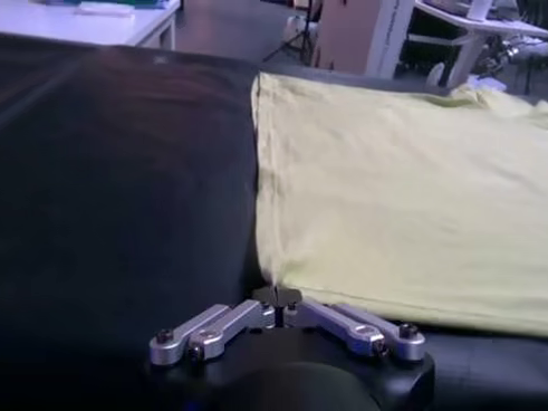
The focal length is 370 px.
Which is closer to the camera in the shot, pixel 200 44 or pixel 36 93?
pixel 36 93

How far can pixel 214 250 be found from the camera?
0.955 feet

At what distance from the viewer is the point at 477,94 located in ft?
2.171

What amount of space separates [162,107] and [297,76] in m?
0.259

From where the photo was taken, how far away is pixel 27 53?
56.8 centimetres

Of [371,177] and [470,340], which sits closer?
[470,340]

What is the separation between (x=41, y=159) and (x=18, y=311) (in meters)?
0.184

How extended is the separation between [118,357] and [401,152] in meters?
0.384

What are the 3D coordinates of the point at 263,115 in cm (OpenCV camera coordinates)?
(-1.4, -12.0, 49.3)

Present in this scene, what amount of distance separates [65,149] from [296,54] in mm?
3728

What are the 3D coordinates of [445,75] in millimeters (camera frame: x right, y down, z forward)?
(1117, -846, 2416)

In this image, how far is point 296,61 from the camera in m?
3.518

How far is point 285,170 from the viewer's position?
1.293ft

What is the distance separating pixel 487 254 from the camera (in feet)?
1.083

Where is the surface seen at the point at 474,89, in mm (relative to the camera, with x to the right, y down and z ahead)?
(364, -209, 674)

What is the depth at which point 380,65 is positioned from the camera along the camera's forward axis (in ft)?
4.228

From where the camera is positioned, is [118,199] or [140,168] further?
[140,168]

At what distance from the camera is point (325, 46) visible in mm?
1736

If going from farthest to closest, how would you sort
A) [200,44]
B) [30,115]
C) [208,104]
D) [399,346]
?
[200,44]
[208,104]
[30,115]
[399,346]

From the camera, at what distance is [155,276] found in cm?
26.3

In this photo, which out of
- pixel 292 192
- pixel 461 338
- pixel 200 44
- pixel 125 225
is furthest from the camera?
pixel 200 44

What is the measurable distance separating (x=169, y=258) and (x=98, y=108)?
275 mm

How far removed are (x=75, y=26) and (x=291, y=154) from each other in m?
0.624
